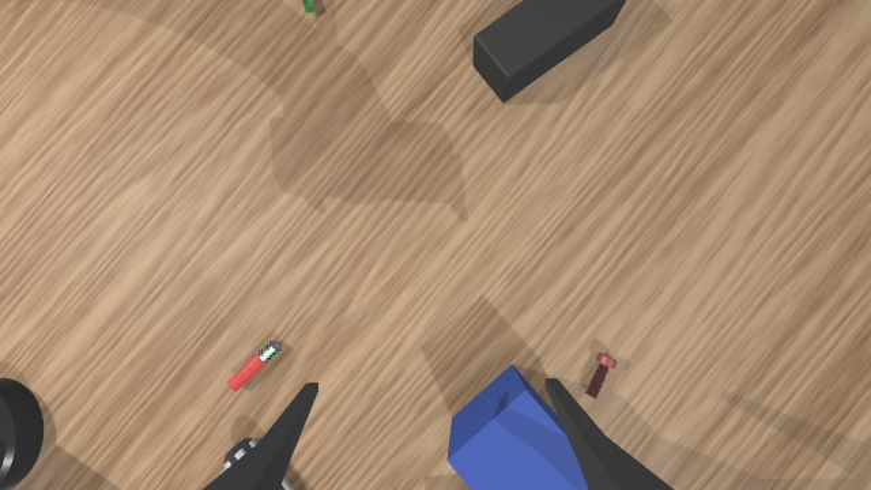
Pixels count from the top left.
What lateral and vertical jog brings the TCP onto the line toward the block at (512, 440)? right by 43 mm, down by 55 mm
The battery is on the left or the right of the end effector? left
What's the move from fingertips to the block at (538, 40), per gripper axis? right by 73 mm, up by 169 mm, forward by 133 mm
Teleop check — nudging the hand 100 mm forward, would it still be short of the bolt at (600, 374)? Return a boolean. false
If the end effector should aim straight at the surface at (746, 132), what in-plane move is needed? right by 229 mm, up by 109 mm
